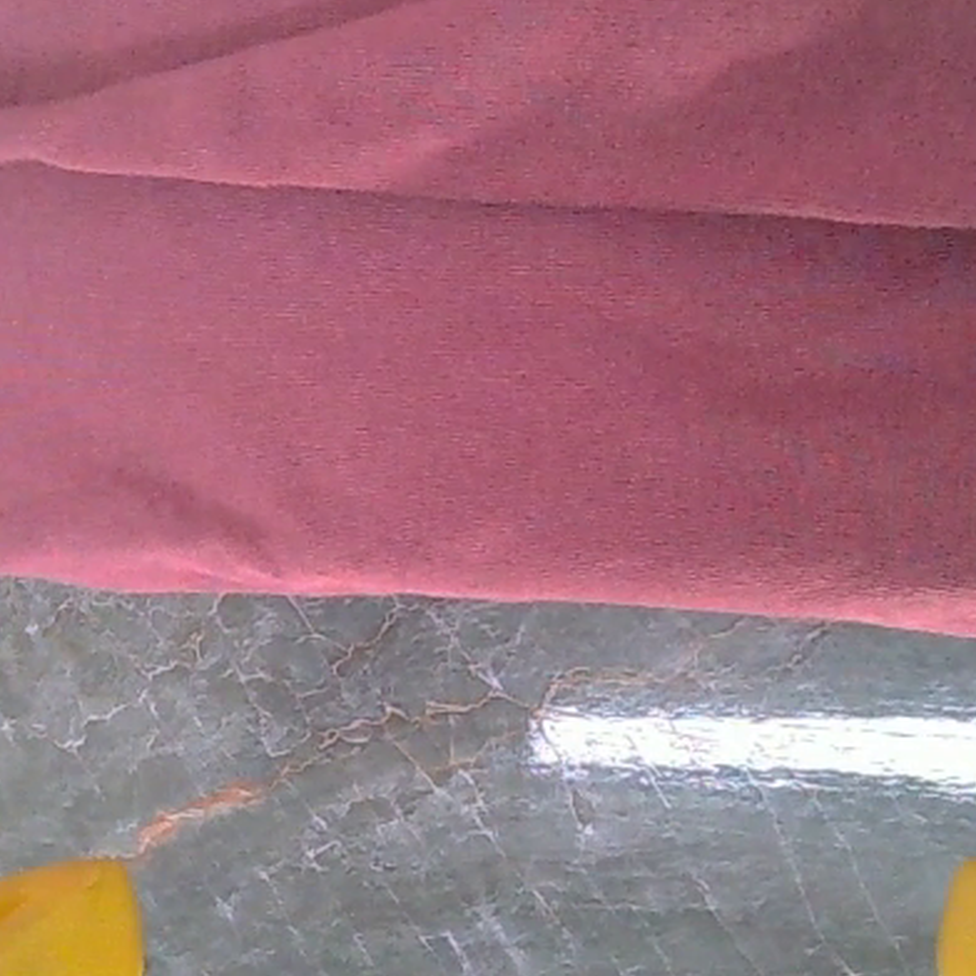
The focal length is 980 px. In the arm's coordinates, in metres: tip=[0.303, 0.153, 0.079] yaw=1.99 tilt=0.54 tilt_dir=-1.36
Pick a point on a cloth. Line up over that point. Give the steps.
Cloth: pixel (815, 285)
Where the gripper would land: (752, 654)
Error right in the picture: about 0.005 m
Error up in the picture: about 0.054 m
Picture right, in the arm's axes = (cos(yaw), sin(yaw)) = (cos(1.99), sin(1.99)) = (-0.407, 0.913)
Picture up, in the arm's axes = (-sin(yaw), cos(yaw)) = (-0.913, -0.407)
Move = error right * picture right + error up * picture up = 0.005 * (-0.407, 0.913) + 0.054 * (-0.913, -0.407) = (-0.051, -0.017) m
Target = tip + move = (0.303, 0.153) + (-0.051, -0.017) = (0.252, 0.136) m
Distance to move = sqrt((-0.051)^2 + (-0.017)^2) = 0.054 m
Already lined up (within 0.02 m)? 0.054 >= 0.02, so no
